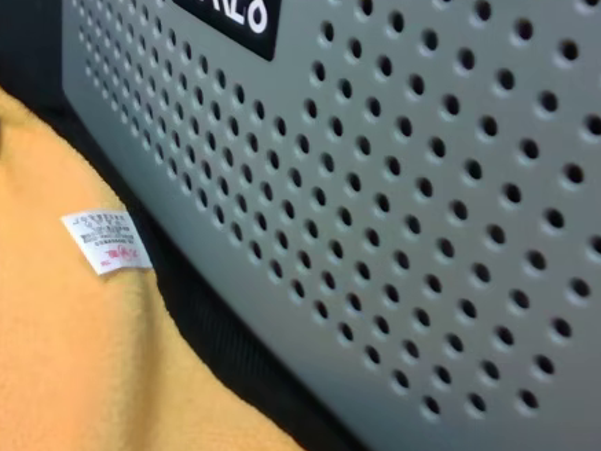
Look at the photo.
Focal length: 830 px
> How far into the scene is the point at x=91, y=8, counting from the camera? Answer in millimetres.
It's 312 mm away.
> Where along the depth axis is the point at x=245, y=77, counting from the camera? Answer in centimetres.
22.9 cm from the camera.
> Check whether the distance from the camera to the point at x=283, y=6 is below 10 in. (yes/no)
yes
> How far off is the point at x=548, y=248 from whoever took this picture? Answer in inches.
The camera is 6.5 in from the point at x=548, y=248.
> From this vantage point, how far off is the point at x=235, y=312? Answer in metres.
Close to 0.261 m.
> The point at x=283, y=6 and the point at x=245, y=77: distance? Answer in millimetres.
It's about 27 mm.
